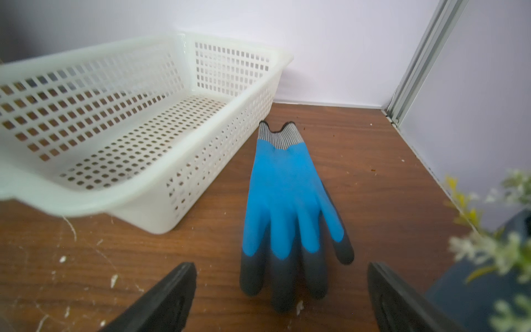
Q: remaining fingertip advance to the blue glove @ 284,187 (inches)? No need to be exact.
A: Looks like 5 in.
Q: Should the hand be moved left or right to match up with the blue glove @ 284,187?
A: My answer: right.
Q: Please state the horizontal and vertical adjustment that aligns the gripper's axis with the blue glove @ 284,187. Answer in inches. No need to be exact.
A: Shift 1 in right and 1 in down.
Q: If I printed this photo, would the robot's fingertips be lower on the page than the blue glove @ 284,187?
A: Yes.
